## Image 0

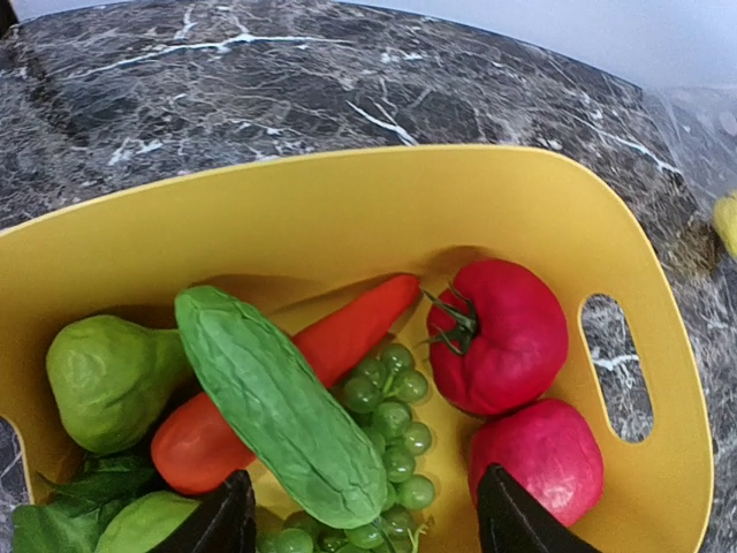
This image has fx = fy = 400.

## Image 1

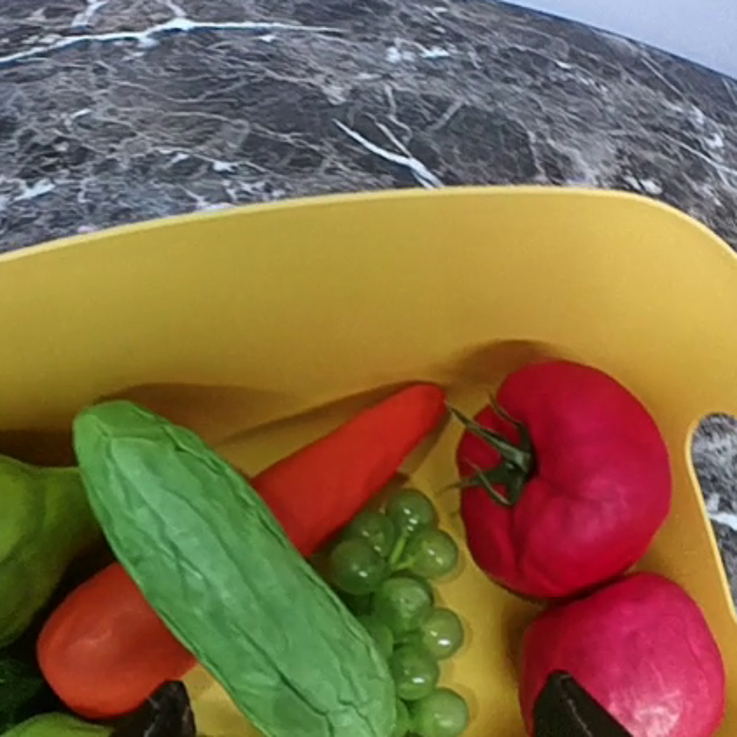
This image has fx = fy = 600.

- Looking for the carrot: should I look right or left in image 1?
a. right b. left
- b. left
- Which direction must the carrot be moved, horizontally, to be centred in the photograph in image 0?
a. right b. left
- a. right
